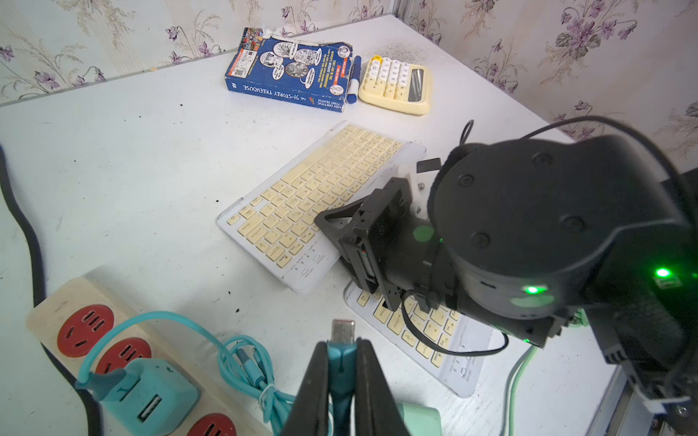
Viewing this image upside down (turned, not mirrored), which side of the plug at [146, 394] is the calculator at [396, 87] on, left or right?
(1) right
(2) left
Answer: (2) left
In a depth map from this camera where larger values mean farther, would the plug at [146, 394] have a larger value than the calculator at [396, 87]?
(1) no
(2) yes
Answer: (1) no
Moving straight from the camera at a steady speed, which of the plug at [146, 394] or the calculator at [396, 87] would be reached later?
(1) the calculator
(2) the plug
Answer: (1) the calculator
